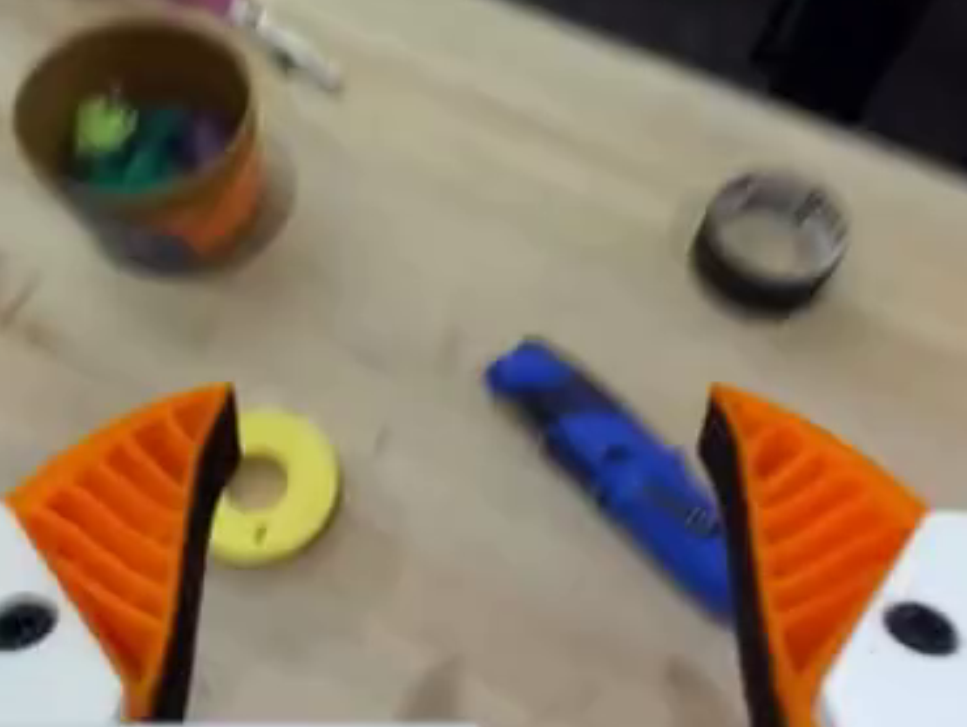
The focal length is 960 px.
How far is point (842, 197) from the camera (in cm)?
64.8
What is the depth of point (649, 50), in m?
1.755
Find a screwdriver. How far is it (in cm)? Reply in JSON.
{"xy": [615, 466], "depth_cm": 51.1}
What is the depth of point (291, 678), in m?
0.499
